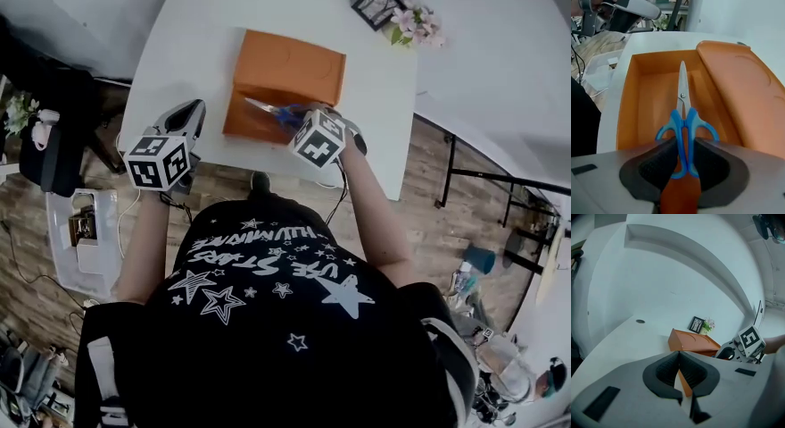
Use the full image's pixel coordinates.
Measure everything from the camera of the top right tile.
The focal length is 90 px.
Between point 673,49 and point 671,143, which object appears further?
point 673,49

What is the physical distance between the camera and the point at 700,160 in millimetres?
99

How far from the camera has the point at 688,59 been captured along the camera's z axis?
19.0 cm

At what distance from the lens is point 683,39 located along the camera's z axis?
1.067 ft

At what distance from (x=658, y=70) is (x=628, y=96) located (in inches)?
4.08

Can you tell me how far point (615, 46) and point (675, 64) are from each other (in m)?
2.346

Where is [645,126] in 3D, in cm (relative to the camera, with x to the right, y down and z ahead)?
(-5.8, 3.5, 16.5)

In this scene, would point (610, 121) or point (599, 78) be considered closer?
point (610, 121)

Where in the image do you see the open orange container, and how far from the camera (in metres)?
[648,97], 0.189 metres

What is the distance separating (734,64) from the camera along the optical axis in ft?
0.510

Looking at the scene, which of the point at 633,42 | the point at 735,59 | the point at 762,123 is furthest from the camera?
the point at 633,42

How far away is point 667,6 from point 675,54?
1.550 m

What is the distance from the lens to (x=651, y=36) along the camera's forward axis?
32.3 cm

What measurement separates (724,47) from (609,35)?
323.4cm

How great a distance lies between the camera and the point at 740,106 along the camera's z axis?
0.116m

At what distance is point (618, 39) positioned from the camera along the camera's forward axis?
1.782 meters

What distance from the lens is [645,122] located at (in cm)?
16.8

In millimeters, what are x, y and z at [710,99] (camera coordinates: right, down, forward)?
(68, -15, 193)
